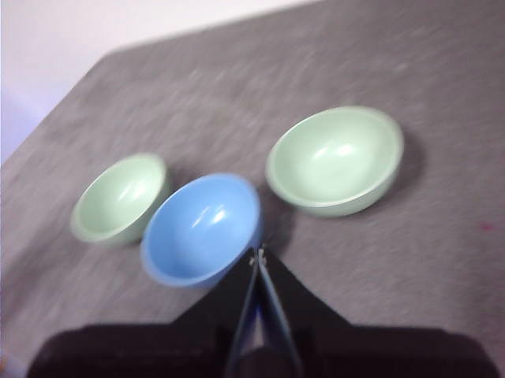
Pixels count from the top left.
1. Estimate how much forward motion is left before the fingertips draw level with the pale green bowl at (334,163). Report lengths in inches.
About 11.5 in.
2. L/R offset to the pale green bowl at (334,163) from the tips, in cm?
9.1 cm right.
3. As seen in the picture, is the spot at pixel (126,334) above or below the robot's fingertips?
Below.
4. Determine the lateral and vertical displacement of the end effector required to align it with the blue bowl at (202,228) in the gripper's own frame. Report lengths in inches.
2.7 in left and 5.2 in down.
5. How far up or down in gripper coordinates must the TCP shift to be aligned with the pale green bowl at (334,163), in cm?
5.4 cm down.
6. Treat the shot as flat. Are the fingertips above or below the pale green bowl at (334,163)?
Below.
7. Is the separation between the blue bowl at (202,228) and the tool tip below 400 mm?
Yes.
